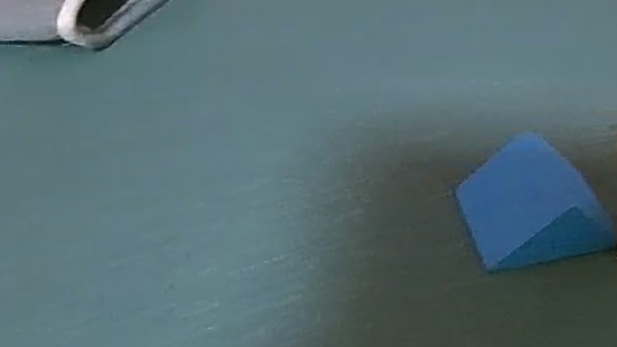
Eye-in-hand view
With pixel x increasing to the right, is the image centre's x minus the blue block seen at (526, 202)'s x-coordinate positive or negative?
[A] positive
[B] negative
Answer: B
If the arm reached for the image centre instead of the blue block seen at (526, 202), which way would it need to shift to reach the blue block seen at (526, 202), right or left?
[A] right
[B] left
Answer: A
